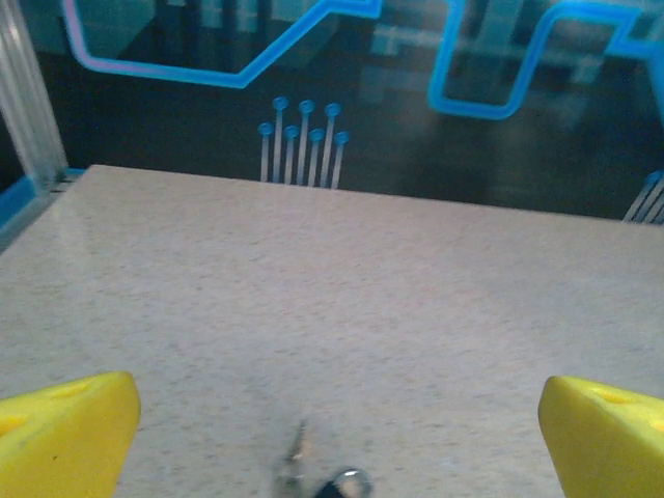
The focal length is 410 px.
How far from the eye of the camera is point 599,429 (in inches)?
2.91

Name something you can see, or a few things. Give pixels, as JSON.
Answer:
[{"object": "shiny ring", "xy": [354, 482]}]

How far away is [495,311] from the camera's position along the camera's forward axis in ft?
1.525

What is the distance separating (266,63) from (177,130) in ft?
0.539

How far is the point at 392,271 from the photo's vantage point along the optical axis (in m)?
0.500

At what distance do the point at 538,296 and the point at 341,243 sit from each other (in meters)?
0.255

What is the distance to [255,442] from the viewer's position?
1.029 ft

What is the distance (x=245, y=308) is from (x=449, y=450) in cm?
23.2

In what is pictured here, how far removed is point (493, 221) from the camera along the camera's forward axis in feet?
2.061

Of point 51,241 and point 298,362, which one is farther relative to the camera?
point 51,241

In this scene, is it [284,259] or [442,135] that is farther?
[442,135]

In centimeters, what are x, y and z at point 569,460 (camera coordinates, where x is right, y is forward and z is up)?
(4.9, 8.3, -4.4)

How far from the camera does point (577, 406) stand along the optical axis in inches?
3.15

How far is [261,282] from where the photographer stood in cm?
45.5

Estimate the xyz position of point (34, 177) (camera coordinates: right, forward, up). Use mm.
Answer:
(-430, 578, 102)

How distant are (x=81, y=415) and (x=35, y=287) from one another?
0.419m

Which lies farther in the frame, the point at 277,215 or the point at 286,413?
the point at 277,215

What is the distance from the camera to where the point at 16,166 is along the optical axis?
0.556 m
